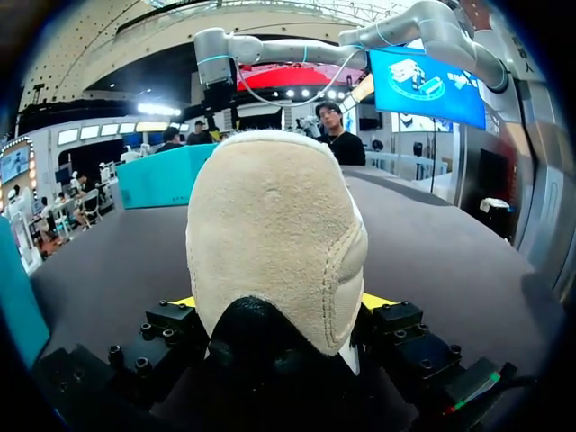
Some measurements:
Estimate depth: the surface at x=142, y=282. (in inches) Roughly 6.3 inches
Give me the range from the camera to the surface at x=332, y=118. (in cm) Roughly 131.7 centimetres
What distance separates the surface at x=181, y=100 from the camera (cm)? Roughly 476.5 centimetres
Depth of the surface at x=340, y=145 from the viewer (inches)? Roughly 53.9 inches
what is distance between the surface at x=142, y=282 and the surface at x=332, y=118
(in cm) Roughly 154.3 centimetres
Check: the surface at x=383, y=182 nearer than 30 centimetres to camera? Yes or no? No
